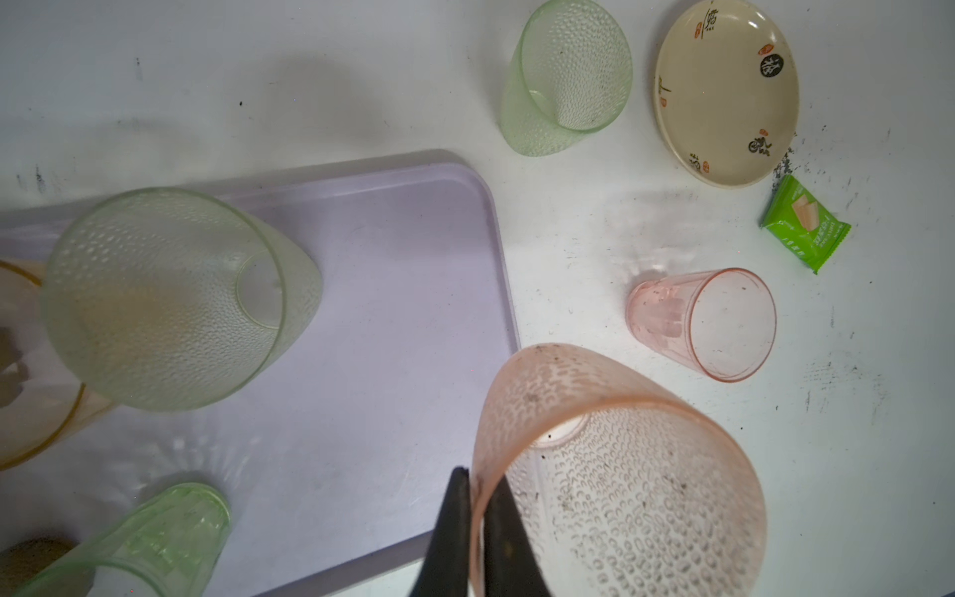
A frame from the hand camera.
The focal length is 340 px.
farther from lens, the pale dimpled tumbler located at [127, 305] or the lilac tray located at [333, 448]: The lilac tray
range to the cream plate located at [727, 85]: 0.308 meters
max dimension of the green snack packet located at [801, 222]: 0.078 meters
